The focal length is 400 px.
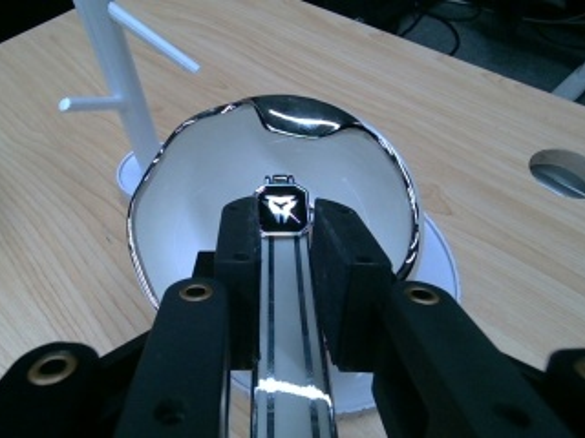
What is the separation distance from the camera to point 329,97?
36.4 centimetres

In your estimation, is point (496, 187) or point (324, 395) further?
point (496, 187)

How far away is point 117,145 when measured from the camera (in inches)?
12.91

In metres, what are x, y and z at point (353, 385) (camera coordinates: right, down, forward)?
(0.031, 0.085, 0.206)

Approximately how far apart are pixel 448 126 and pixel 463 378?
0.321 metres

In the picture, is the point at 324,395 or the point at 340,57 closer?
the point at 324,395

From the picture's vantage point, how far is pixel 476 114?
351mm

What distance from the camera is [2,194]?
0.967 feet

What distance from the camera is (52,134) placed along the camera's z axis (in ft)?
1.101

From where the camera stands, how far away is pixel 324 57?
1.311 feet

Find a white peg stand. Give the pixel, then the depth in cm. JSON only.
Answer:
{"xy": [112, 55], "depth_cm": 21.1}

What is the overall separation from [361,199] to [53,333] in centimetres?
20.1

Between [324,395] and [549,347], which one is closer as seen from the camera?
[324,395]

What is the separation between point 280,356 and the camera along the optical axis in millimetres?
81

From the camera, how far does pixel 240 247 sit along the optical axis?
82 millimetres

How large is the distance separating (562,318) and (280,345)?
23.1cm

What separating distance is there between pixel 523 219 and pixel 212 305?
11.03 inches

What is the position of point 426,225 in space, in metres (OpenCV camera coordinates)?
(0.087, 0.004, 0.268)
